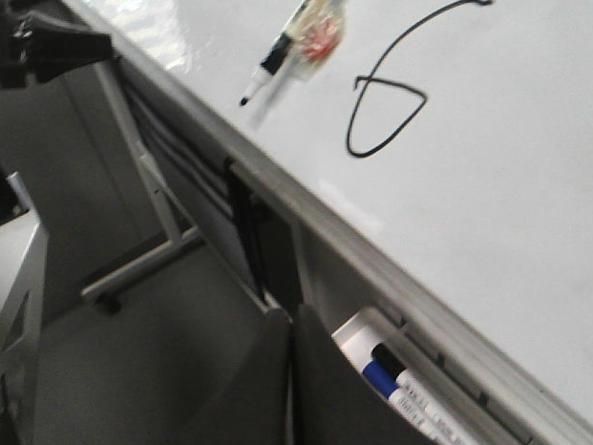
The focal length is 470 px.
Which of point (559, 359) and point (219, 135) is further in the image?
point (219, 135)

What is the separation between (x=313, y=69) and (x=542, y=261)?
0.199m

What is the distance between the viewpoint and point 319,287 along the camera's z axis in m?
0.507

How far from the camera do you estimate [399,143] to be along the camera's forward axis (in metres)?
0.279

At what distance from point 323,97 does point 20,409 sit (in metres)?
0.455

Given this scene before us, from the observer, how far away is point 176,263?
4.646ft

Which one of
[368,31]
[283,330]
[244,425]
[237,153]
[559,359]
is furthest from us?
[237,153]

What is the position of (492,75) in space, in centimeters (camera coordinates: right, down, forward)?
(10.4, -7.8, 25.0)

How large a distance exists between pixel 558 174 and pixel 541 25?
0.079 metres

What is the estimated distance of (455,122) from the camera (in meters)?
0.259

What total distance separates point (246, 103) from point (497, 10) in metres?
0.191

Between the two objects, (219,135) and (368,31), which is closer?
(368,31)

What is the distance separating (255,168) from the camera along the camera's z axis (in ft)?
1.141

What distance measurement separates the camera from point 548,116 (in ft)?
0.750

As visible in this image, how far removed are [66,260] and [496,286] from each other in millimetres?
1199

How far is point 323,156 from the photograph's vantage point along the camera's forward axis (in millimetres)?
314

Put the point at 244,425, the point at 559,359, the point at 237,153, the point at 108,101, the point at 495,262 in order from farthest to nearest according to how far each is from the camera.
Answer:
the point at 108,101
the point at 237,153
the point at 495,262
the point at 559,359
the point at 244,425

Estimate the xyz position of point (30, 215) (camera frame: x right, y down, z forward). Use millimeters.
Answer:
(-281, -8, 499)

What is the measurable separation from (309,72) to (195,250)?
45.33 inches

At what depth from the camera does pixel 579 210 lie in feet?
0.704

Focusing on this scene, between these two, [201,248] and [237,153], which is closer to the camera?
[237,153]

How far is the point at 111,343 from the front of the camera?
126.2cm

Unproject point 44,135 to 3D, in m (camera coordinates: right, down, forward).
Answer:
(-0.526, -0.183, 0.982)
